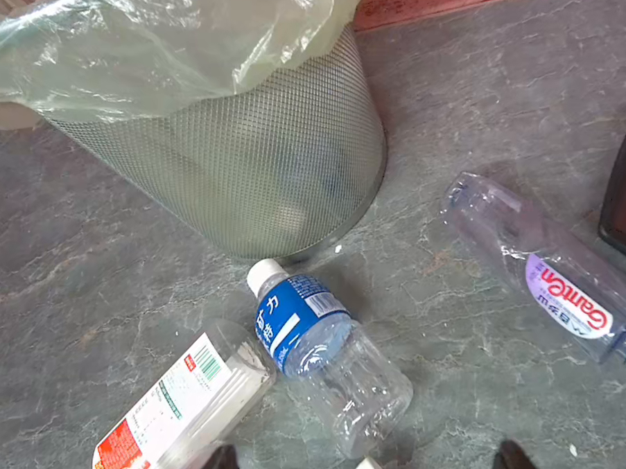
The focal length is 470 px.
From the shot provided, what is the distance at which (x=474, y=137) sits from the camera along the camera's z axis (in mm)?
430

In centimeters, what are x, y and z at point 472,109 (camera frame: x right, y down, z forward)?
(16.0, -11.7, 44.5)

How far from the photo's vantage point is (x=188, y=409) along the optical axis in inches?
13.60

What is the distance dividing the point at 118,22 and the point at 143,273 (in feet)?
1.11

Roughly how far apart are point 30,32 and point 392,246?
0.29 metres

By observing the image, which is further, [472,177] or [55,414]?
[55,414]

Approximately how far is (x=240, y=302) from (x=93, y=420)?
163 mm

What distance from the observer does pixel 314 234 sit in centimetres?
41.9

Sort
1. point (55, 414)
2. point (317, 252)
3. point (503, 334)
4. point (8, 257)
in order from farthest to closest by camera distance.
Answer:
1. point (8, 257)
2. point (55, 414)
3. point (317, 252)
4. point (503, 334)

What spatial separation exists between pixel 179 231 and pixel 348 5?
1.102 ft

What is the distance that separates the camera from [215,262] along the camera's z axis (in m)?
0.49

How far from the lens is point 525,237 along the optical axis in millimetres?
315

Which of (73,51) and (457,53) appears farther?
(457,53)

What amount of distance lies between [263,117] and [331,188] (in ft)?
0.33

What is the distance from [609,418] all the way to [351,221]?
244 mm

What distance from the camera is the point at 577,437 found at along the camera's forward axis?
0.970ft

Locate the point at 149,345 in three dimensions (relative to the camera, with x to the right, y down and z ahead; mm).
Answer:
(-153, 97, 471)

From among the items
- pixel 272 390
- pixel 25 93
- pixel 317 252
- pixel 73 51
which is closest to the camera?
pixel 73 51

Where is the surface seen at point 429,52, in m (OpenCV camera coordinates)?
(0.132, -0.191, 0.503)

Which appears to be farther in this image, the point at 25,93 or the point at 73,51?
the point at 25,93

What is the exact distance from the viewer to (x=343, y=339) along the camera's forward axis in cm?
34.3

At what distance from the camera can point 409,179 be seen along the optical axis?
0.44 metres

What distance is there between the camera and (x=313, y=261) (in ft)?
1.45
